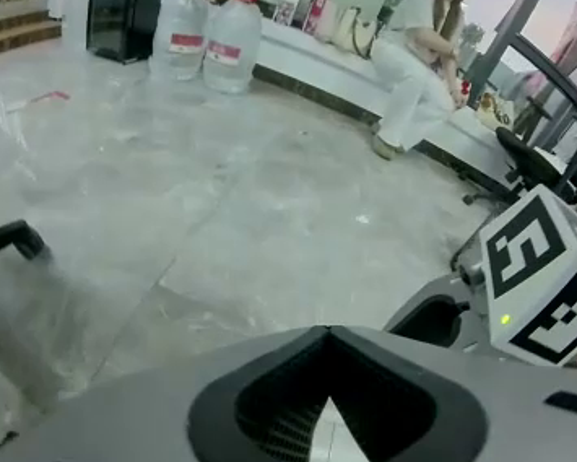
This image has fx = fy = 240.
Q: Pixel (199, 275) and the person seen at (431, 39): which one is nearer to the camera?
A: Pixel (199, 275)
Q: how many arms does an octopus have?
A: Eight arms
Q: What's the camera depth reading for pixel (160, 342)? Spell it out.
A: Seventeen inches
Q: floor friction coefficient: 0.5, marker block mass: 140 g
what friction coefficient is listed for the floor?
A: 0.5
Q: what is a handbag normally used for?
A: It's used for carrying personal items like a wallet, phone and keys.
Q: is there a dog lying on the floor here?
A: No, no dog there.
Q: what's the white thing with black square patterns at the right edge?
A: It's a white block with black-and-white fiducial markers on its faces.
